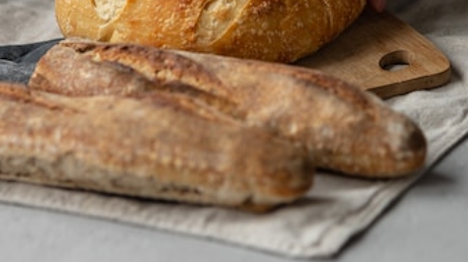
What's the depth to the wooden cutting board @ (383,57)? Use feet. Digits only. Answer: 4.7
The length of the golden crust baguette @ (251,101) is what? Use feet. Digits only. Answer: 0.9
